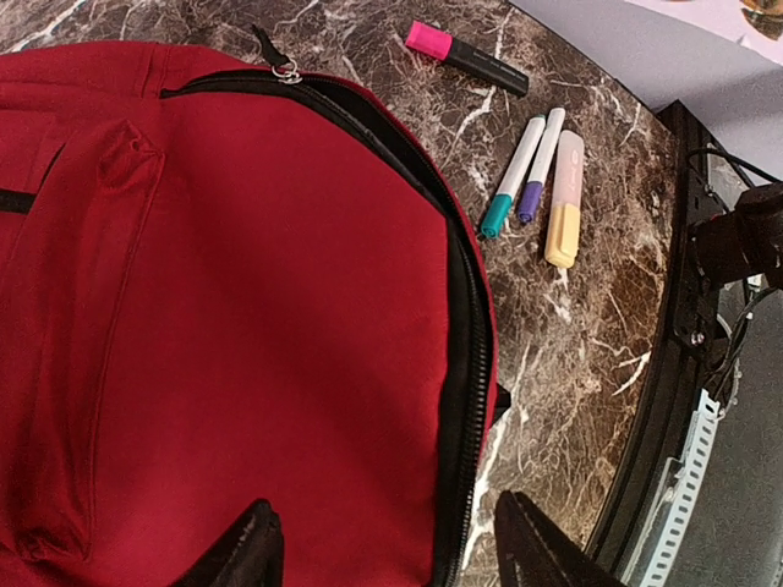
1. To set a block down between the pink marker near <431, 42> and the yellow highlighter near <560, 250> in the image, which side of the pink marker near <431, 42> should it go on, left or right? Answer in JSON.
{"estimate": "right"}
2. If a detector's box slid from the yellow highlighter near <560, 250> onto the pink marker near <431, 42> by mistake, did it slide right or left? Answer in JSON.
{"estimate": "left"}
